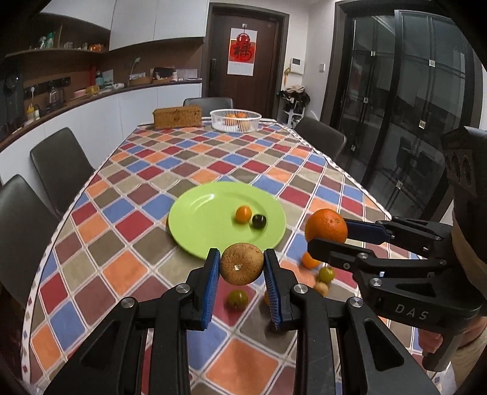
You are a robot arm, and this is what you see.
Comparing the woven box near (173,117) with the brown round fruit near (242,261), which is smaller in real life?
the brown round fruit
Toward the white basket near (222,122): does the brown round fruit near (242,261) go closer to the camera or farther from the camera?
farther
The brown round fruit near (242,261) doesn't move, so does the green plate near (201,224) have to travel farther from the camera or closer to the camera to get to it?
closer
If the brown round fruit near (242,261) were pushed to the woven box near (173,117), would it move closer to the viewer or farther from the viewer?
farther
